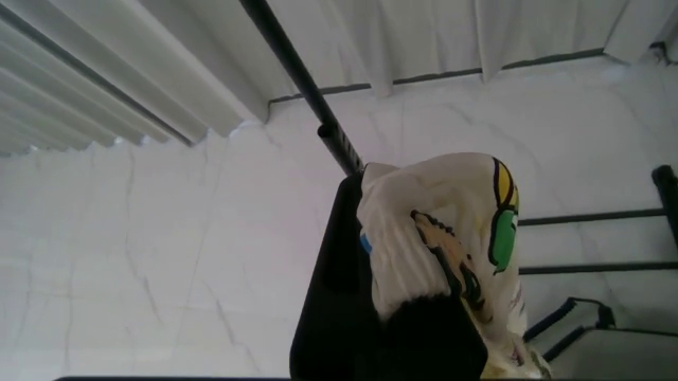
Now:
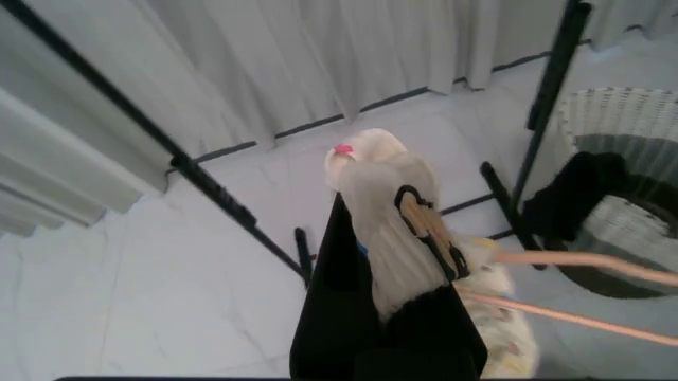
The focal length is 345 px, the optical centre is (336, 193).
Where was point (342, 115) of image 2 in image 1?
[480, 70]
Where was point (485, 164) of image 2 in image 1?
[664, 169]
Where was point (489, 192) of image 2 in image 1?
[660, 206]
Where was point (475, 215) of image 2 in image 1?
[625, 231]
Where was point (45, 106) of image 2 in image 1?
[167, 18]
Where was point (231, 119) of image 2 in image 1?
[350, 56]
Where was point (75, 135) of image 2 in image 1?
[192, 54]
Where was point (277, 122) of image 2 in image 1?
[399, 66]
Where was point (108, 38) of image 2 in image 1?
out of view
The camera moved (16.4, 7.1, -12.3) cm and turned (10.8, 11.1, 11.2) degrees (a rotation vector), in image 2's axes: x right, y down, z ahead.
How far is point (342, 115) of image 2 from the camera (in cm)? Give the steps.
Match in image 1: (480, 70)
Lens distortion: small
Corrected for the turn = (480, 70) rotated by (-10.8, -11.1, -11.2) degrees = (384, 127)
Shift in x = 384 - 342 = 42 px
Pixels from centre = 384 - 336 = 48 px
Depth = (focal length * move right - pixels from centre * move ahead) / shift = (345 * 16.4 - 48 * (-12.3)) / 42 = (5658 - (-590.4)) / 42 = 6248.4 / 42 = 148.8 cm
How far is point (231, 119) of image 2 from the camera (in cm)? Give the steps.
Match in image 1: (350, 56)
Lens distortion: small
Corrected for the turn = (350, 56) rotated by (-10.8, -11.1, -11.2) degrees = (264, 131)
Shift in x = 264 - 231 = 33 px
Pixels from centre = 264 - 336 = -72 px
Depth = (focal length * move right - pixels from centre * move ahead) / shift = (345 * 16.4 - (-72) * (-12.3)) / 33 = (5658 - 885.6) / 33 = 4772.4 / 33 = 144.6 cm
